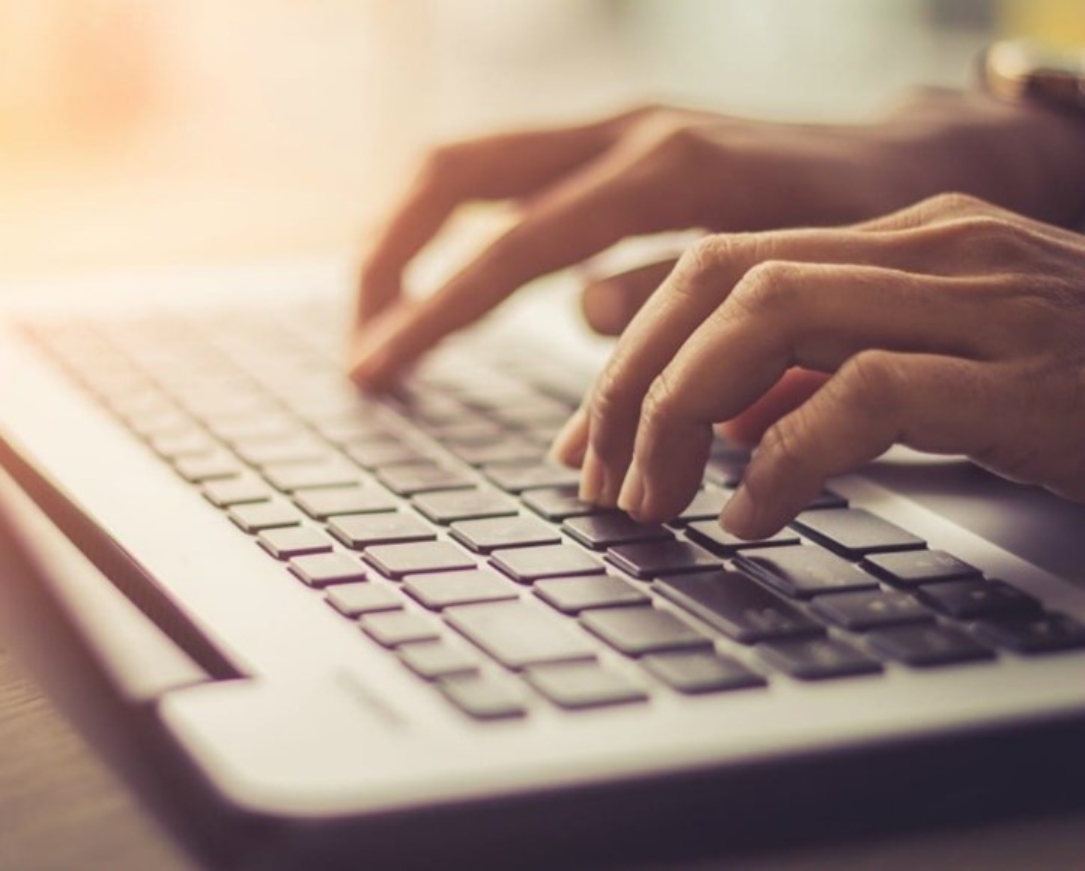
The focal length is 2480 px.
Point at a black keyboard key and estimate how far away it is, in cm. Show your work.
Position in the image: (737, 606)
Edge pixels: (656, 581), (822, 633)
Span in the image = sqrt((822 - 656)^2 + (633 - 581)^2) = 174 px
Physical span ≈ 2.3 cm
Distance = focal length * physical span / span in the image = 2480 * 2.3 / 174 = 32.8 cm
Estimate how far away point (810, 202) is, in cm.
48.6
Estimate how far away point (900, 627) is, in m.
0.322
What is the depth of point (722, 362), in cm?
35.4
